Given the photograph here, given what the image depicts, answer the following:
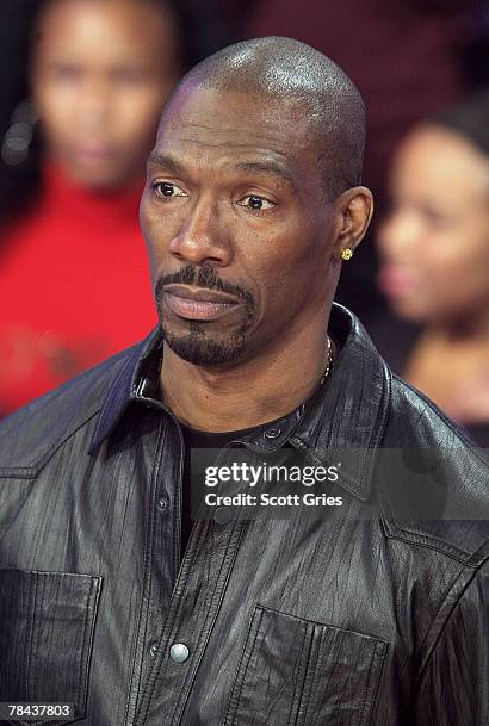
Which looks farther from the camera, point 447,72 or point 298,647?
point 447,72

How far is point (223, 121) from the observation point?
3654mm

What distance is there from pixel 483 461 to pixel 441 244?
2.37 meters

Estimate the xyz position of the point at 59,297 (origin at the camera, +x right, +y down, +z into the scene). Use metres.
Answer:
(-0.42, -0.15, 6.40)

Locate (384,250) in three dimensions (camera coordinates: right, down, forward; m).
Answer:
(0.31, -0.25, 6.18)

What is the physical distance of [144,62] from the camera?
20.1ft

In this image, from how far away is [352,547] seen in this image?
12.1 ft

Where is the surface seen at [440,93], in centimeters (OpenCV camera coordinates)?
(43, -60, 618)

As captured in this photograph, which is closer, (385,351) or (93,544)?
(93,544)

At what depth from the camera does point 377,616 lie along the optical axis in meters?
3.62

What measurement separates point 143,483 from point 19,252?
2.63m

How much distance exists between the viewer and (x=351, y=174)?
152 inches

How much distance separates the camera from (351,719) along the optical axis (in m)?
3.59

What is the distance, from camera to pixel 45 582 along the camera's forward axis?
3.84 m

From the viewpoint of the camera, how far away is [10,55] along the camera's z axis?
20.3 feet

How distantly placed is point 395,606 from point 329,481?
228 mm

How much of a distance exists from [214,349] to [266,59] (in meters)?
0.40

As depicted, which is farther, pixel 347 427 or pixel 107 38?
pixel 107 38

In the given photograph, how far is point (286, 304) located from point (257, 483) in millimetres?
246

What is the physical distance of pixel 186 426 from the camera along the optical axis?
3922mm

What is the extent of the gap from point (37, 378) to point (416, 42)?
3.77 feet
